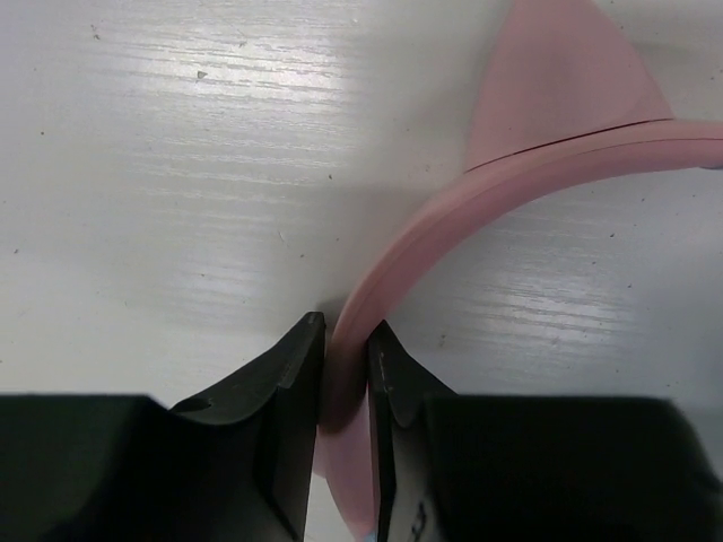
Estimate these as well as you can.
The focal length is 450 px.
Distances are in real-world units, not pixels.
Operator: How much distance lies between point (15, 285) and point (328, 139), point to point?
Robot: 0.121 metres
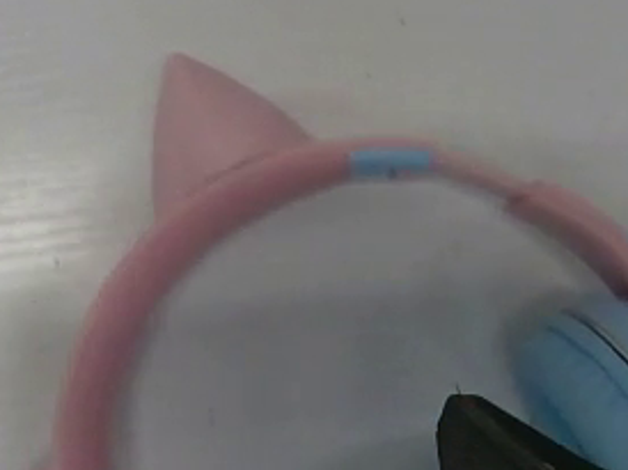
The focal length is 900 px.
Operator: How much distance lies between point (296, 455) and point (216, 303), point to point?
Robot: 0.054 metres
